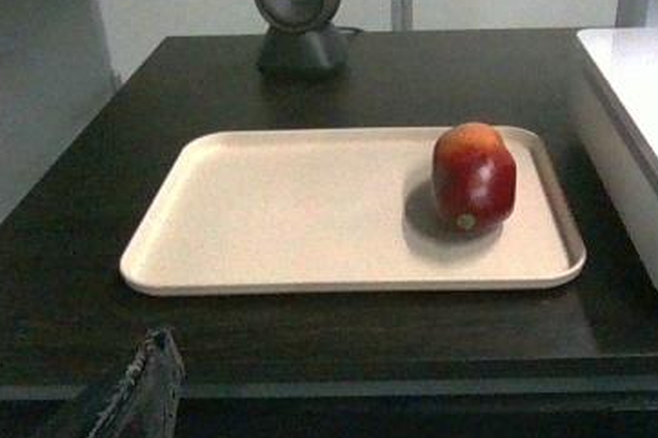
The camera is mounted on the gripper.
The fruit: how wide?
About 2.3 inches, judging by the image.
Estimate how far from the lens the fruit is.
Its depth is about 18.9 inches.
